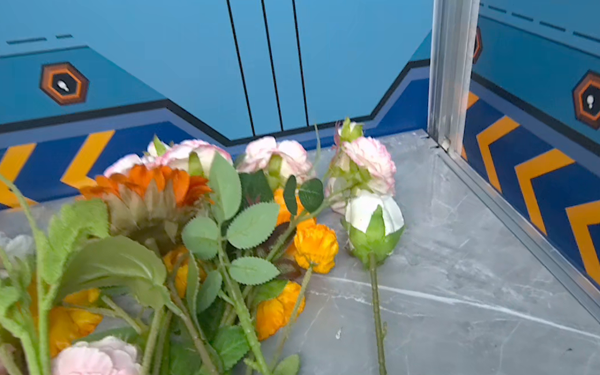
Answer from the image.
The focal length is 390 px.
1. is the point at column 289, row 48 more distant from the lens than the white rosebud located at column 372, row 216
Return a boolean.
True
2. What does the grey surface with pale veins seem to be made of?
It seems to be made of marble or a marble-look material.
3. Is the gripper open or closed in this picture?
The gripper can't be seen in this picture, so there's no way to tell whether it is open or closed.
4. Estimate the distance that separates the white rosebud located at column 372, row 216 and the point at column 404, row 262. (Unit: centimetres) No need to be exact.
About 5 cm.
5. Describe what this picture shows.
A bunch of artificial-looking flowers in orange, pink and white with green leaves lies on a grey veined surface, in front of blue panels decorated with orange chevrons.
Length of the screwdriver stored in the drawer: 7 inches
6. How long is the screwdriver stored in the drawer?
The screwdriver stored in the drawer is 7 inches long.
